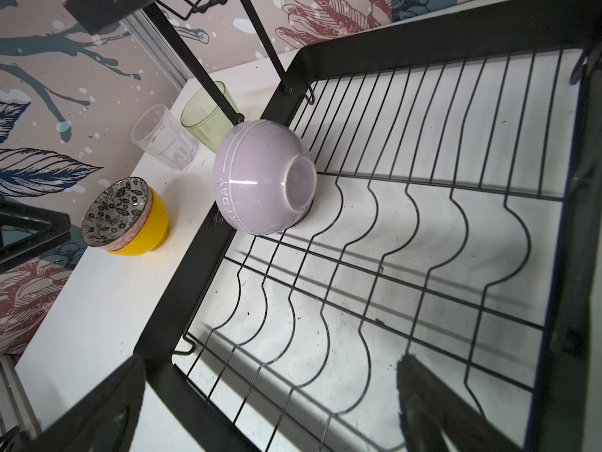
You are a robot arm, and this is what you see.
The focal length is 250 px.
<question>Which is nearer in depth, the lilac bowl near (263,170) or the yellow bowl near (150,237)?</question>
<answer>The lilac bowl.</answer>
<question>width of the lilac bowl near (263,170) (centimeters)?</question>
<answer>9 centimeters.</answer>
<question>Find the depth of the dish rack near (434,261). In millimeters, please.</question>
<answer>210 millimeters.</answer>
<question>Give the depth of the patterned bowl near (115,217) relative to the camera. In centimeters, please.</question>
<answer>42 centimeters.</answer>
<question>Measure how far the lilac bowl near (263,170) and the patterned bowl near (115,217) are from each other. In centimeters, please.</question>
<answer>33 centimeters.</answer>
